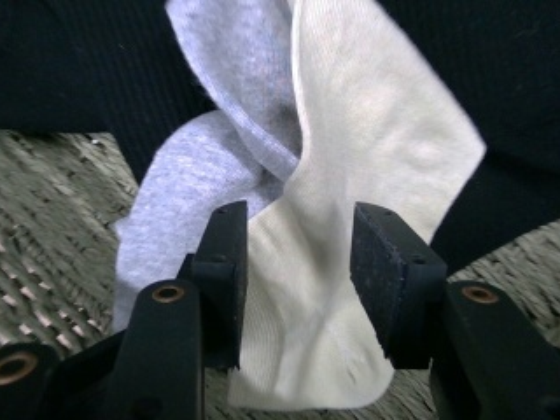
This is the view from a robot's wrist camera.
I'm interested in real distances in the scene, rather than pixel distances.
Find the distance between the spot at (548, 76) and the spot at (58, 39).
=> 181mm
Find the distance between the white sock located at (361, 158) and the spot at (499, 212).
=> 72mm
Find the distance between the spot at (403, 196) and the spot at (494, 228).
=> 53mm
